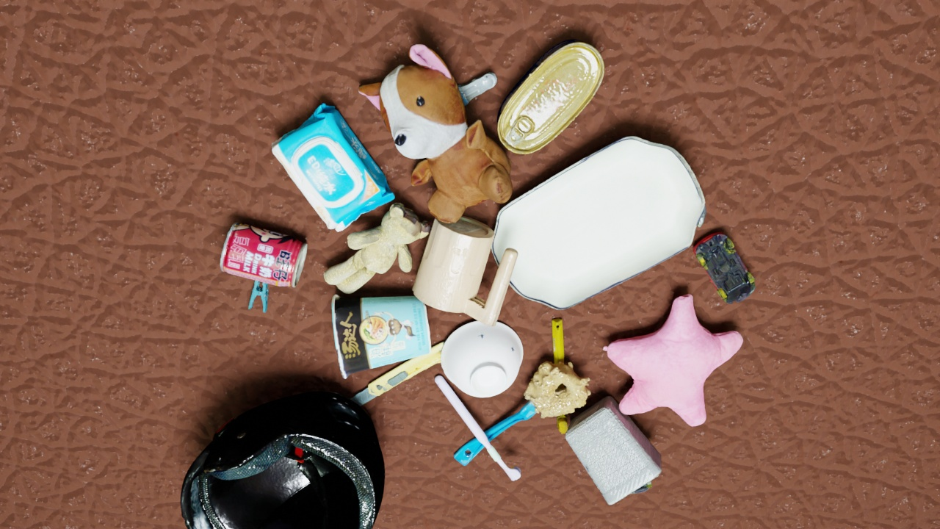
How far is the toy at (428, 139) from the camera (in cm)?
78.2
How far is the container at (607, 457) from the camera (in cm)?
96.4
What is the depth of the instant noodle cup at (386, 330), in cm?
89.4
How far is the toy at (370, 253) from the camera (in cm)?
87.0
